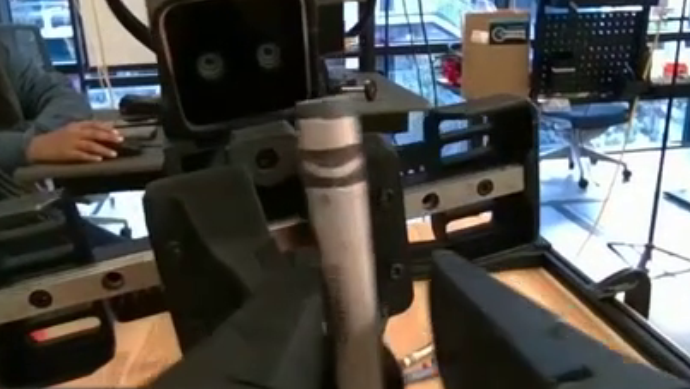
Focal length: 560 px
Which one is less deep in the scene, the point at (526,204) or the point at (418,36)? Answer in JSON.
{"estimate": "point at (526,204)"}
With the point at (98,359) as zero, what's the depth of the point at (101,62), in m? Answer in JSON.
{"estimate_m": 2.64}
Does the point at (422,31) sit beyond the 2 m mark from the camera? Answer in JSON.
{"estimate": true}
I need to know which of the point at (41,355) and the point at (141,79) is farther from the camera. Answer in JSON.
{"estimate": "point at (141,79)"}
